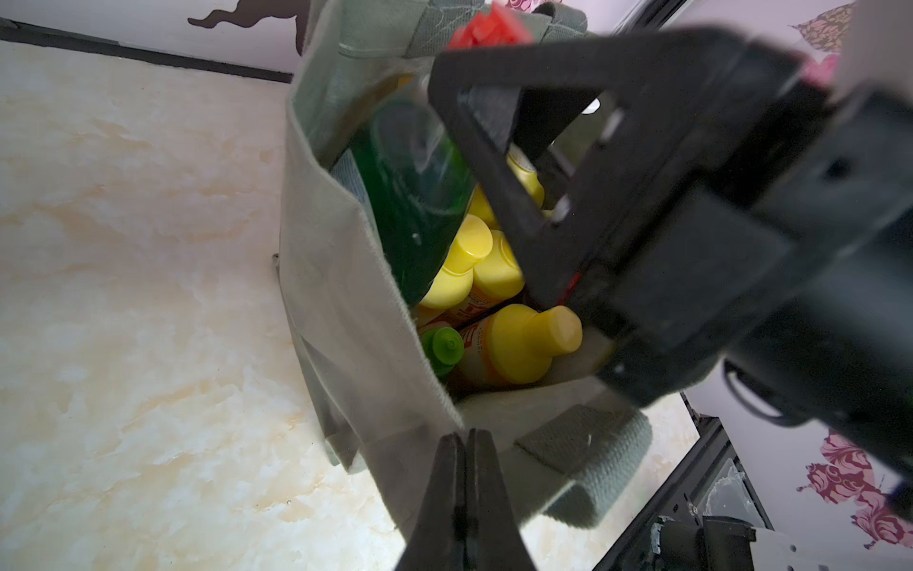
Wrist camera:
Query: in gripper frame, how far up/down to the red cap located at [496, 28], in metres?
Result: For the arm to point straight at the red cap located at [496, 28], its up/down shift in the gripper's frame is 0.108 m up.
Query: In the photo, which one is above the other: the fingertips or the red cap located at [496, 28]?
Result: In the photo, the red cap located at [496, 28] is above the fingertips.
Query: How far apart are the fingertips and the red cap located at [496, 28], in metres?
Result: About 0.128 m from the red cap located at [496, 28].
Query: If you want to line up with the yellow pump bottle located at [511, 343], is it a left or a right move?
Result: I'm going with right.
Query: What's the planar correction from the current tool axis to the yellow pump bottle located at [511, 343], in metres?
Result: The alignment correction needed for the yellow pump bottle located at [511, 343] in the gripper's own frame is 0.036 m to the right and 0.054 m down.
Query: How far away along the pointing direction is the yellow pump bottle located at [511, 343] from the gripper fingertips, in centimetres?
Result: Roughly 11.7 cm ahead of the tips.
